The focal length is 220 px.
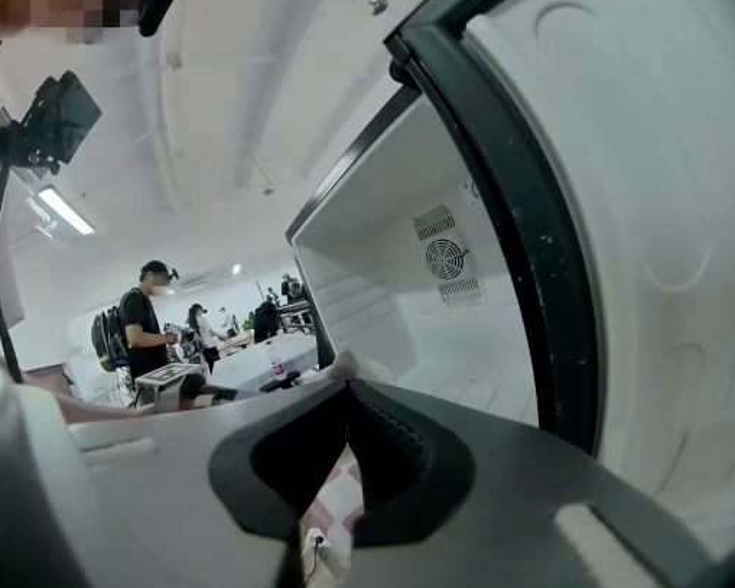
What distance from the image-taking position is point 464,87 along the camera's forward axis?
0.280ft

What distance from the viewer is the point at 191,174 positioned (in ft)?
8.601

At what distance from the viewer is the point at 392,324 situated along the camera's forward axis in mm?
564

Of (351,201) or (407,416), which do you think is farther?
(351,201)

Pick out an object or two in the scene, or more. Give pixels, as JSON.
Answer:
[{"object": "door", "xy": [669, 202]}]

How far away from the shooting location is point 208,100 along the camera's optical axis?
5.438 feet

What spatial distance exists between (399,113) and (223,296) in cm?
534.9

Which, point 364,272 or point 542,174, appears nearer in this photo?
point 542,174

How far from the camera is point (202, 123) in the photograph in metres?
1.918

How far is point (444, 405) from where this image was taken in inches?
3.19

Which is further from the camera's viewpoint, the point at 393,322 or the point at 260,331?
the point at 260,331

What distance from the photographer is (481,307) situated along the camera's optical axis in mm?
403

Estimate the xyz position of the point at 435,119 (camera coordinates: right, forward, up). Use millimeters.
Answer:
(67, 166, 162)

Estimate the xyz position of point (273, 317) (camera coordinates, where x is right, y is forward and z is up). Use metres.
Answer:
(-1.233, 2.724, -0.316)

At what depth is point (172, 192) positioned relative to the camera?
105.36 inches

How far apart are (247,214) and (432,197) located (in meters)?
4.625

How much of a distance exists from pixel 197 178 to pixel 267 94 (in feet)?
6.244

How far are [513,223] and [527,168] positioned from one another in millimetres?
29
